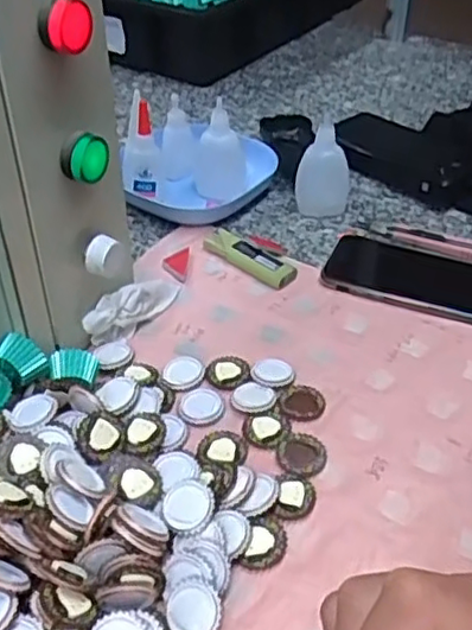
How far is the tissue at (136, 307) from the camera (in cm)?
51.2
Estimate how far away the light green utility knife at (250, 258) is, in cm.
57.1
